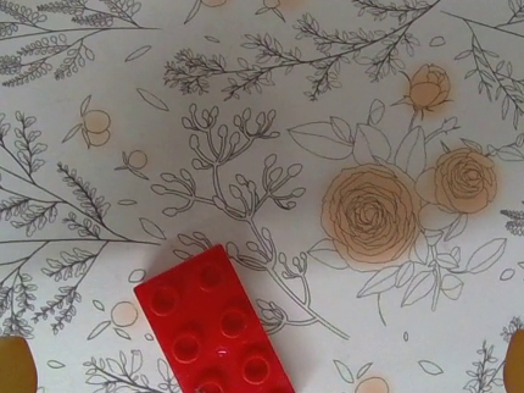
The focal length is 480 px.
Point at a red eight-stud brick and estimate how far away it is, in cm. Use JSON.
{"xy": [221, 355], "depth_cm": 15.0}
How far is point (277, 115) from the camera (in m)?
0.18
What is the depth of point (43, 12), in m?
0.18
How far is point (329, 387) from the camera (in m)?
0.17
